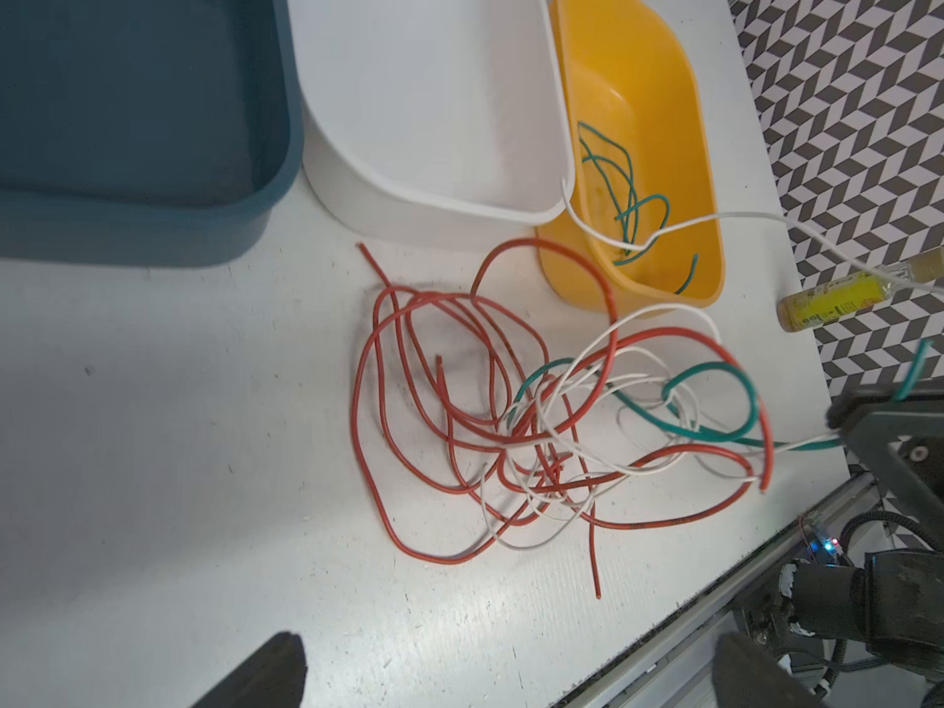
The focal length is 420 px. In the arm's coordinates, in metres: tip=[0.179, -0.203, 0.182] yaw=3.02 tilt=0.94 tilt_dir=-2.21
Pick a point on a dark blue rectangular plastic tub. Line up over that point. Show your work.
Dark blue rectangular plastic tub: at (72, 130)
Spot straight below the gripper: (310, 592)
Error right in the image: about -0.132 m
Error up in the image: about 0.194 m
Image right, in the arm's axes = (cos(yaw), sin(yaw)) = (cos(3.02), sin(3.02)) = (-0.993, 0.121)
Image up, in the arm's axes = (-sin(yaw), cos(yaw)) = (-0.121, -0.993)
Move = error right * image right + error up * image up = -0.132 * (-0.993, 0.121) + 0.194 * (-0.121, -0.993) = (0.108, -0.209) m
Goal = tip + move = (0.179, -0.203) + (0.108, -0.209) = (0.287, -0.412) m
Distance to move = sqrt(0.108^2 + (-0.209)^2) = 0.235 m
Lined up to begin with (within 0.02 m)? 0.235 >= 0.02, so no
